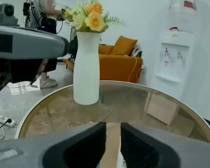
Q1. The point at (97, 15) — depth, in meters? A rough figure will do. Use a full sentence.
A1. The camera is separated from the point at (97, 15) by 0.20 meters.

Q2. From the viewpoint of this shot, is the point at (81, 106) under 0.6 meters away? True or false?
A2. True

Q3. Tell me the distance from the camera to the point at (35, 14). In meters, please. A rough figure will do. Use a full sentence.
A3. Seen from the camera, the point at (35, 14) lies at a depth of 0.99 meters.

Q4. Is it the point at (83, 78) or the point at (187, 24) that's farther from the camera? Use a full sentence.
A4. Of the point at (83, 78) and the point at (187, 24), the one with the larger depth is the point at (187, 24).

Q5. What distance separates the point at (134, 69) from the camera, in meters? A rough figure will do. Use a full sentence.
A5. The point at (134, 69) has a depth from the camera of 1.28 meters.

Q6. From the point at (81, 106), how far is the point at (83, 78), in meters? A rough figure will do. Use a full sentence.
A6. Taking depth into account, the point at (81, 106) and the point at (83, 78) are 0.10 meters apart.

